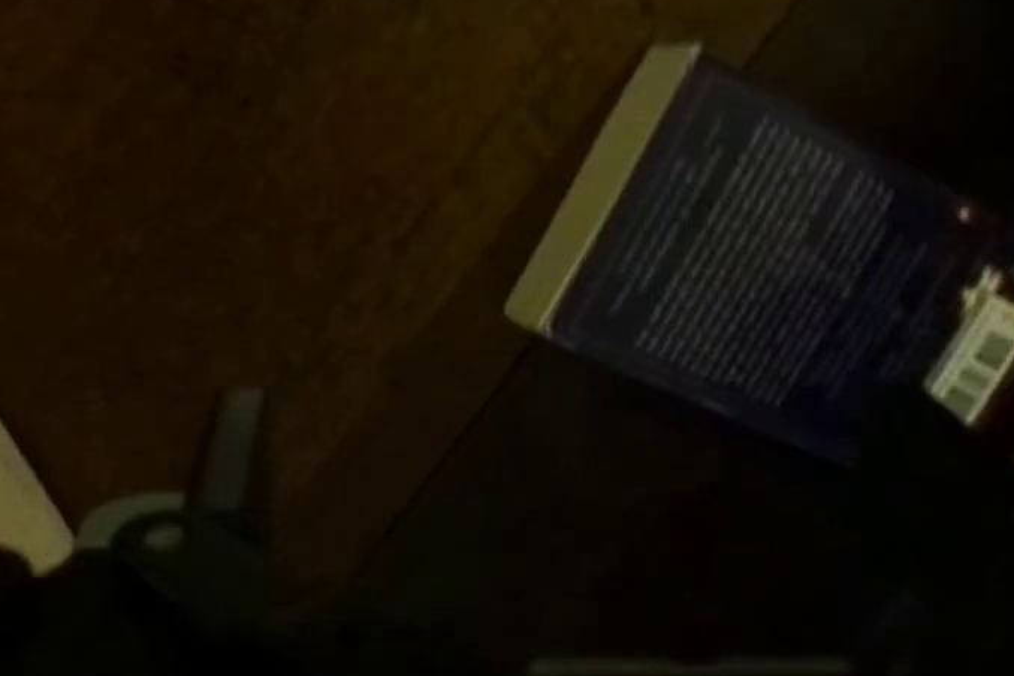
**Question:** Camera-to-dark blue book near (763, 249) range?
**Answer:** approx. 35.8 cm

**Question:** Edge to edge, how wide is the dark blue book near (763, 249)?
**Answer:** approx. 10.0 cm

